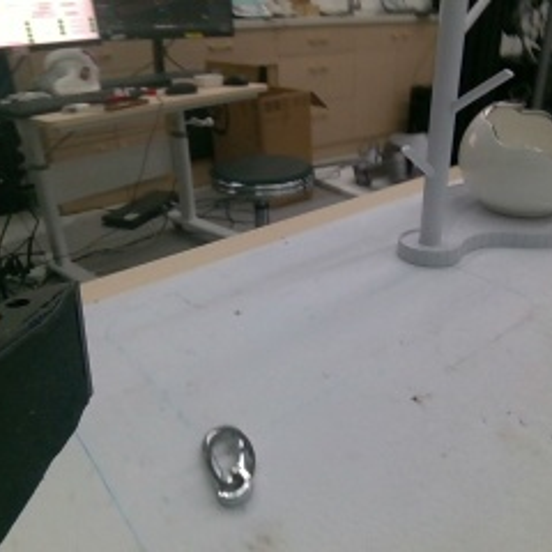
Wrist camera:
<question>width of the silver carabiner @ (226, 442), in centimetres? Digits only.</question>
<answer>2.4</answer>
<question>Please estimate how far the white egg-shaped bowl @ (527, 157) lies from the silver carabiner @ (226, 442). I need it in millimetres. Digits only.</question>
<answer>384</answer>
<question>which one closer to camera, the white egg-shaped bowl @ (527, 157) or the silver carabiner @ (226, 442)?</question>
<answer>silver carabiner</answer>
